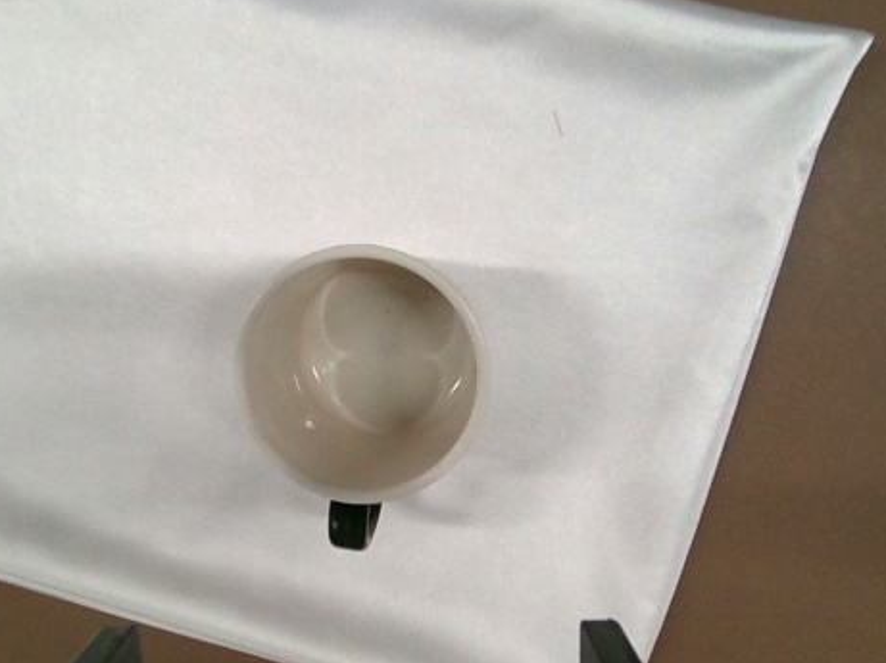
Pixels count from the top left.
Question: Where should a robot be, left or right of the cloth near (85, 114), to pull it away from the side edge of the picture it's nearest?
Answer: Right.

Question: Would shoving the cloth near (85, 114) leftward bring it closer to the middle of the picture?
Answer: No.

